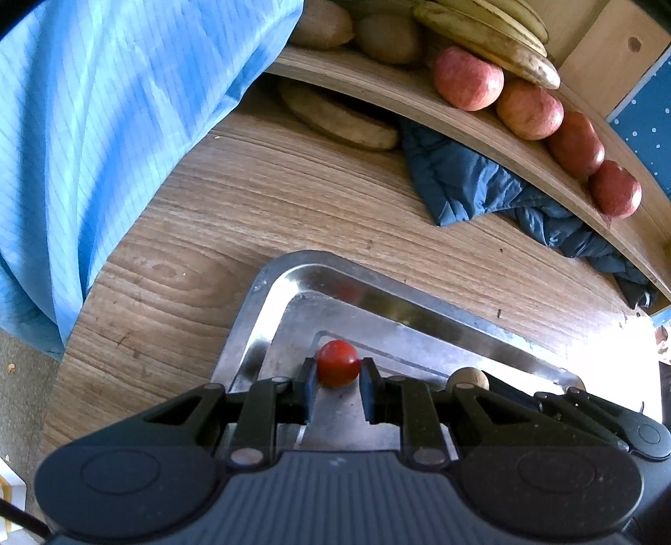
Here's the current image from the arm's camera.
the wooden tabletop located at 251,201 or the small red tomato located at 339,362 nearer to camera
small red tomato

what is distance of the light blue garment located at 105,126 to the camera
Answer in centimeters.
12.3

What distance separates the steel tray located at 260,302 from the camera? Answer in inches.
6.4

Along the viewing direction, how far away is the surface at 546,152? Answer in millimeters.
240

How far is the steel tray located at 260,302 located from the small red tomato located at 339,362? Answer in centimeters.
5.3

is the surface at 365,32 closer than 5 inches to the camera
Nope

